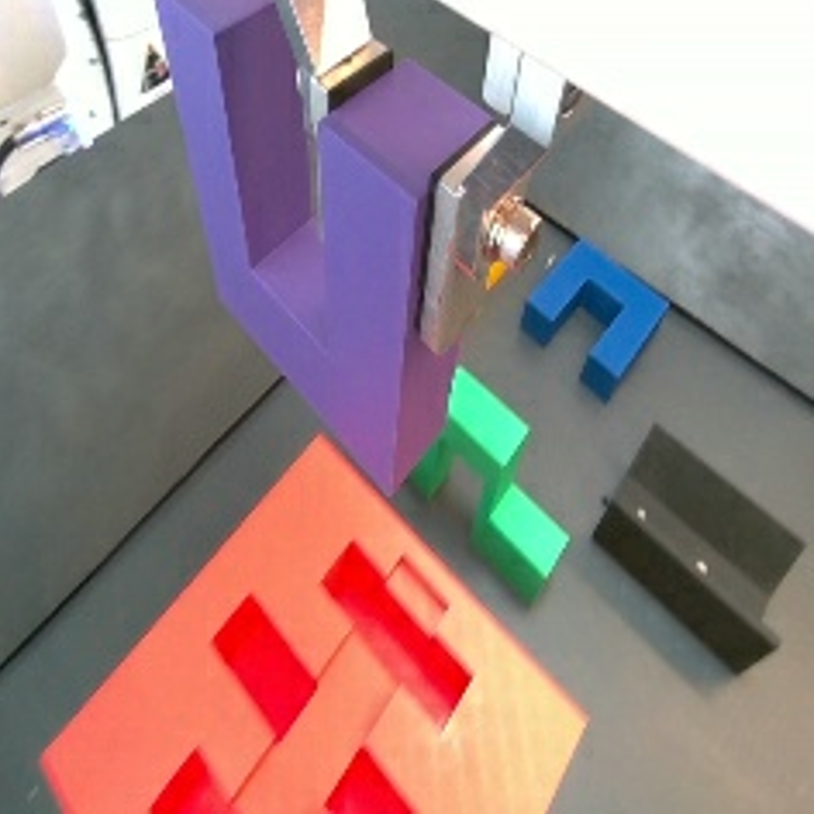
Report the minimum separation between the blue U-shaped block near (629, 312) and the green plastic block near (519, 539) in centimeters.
14
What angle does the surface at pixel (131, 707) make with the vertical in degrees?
90
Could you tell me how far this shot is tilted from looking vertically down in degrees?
35
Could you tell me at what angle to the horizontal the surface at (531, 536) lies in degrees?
1
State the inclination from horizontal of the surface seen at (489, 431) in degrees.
1
